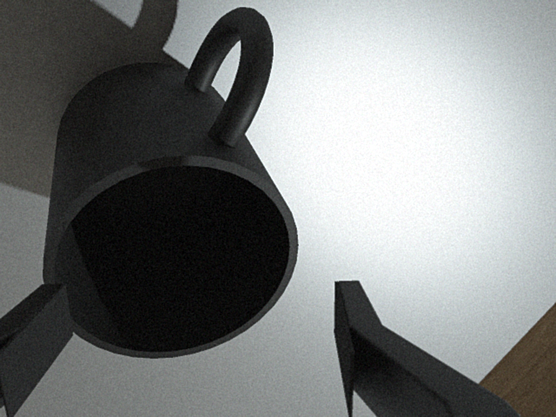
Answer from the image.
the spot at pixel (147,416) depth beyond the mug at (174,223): 3 inches.
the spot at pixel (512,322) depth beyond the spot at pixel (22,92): 7 inches.
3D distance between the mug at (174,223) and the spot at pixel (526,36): 8 inches.
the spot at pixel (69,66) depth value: 8 inches.
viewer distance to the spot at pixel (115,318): 7 inches.
